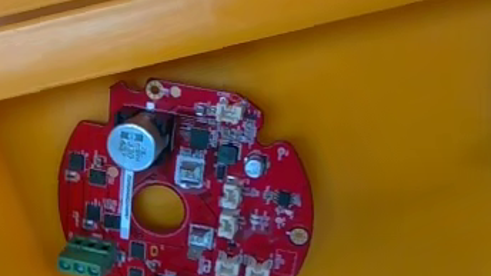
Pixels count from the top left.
The round red circuit board near x=230, y=232 is placed, relative to the silver cylinder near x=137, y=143, to the right in this shot.
the on-screen vertical direction for getting the silver cylinder to the round red circuit board near x=230, y=232 is down
